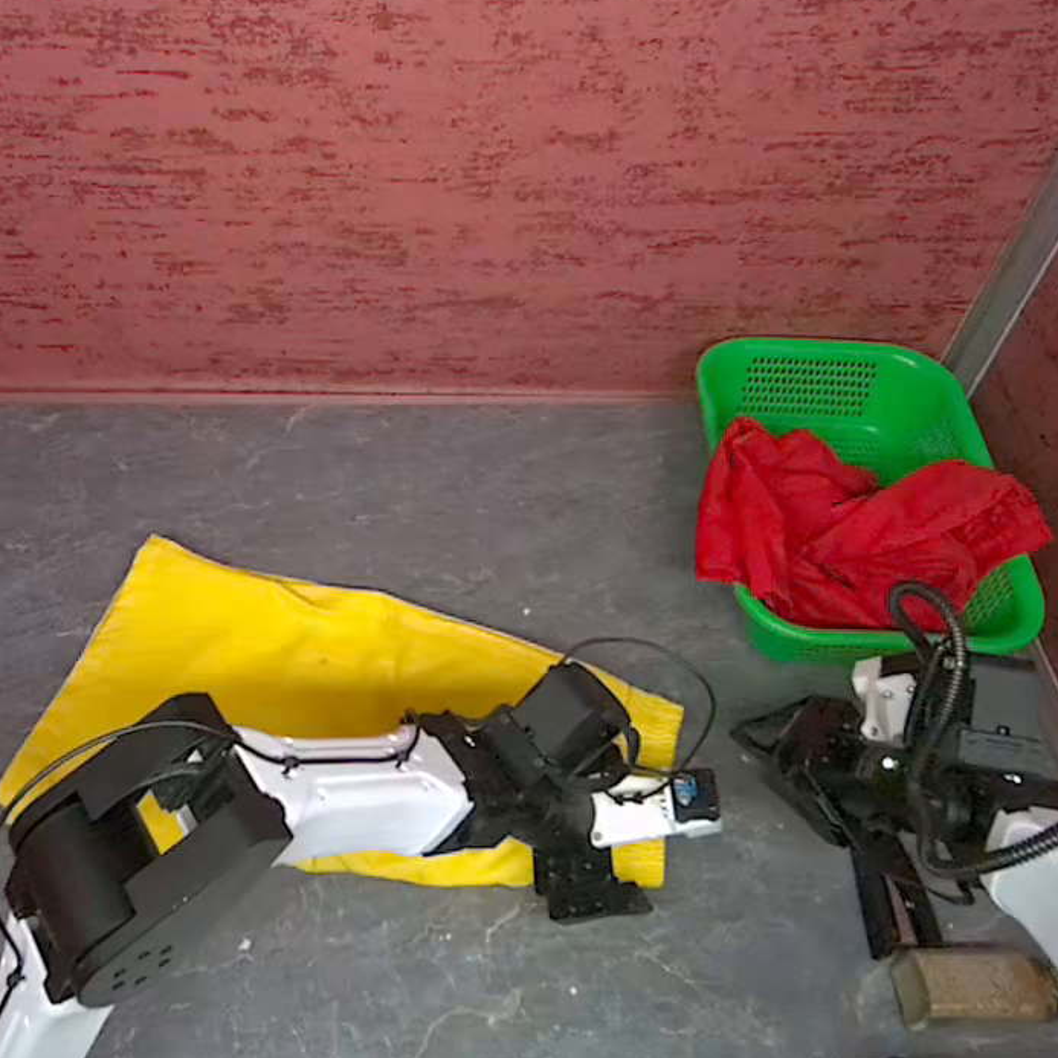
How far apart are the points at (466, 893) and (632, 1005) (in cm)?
14.7
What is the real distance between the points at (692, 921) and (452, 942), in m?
0.192
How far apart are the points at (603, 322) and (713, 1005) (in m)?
0.678
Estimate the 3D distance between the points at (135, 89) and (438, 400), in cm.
47.5
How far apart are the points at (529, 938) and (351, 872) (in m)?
0.148
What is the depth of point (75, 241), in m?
1.108
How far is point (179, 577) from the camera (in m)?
1.043
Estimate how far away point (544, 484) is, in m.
1.170
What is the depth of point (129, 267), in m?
1.129
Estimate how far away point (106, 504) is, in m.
1.144
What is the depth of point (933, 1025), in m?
0.794
